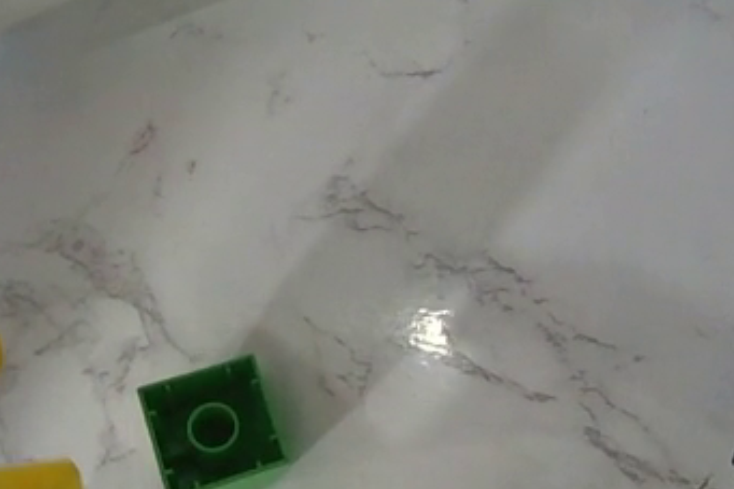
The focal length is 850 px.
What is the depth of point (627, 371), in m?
0.182
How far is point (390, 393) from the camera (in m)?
0.214
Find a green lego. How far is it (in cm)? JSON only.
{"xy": [218, 446], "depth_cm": 21.6}
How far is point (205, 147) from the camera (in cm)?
26.2
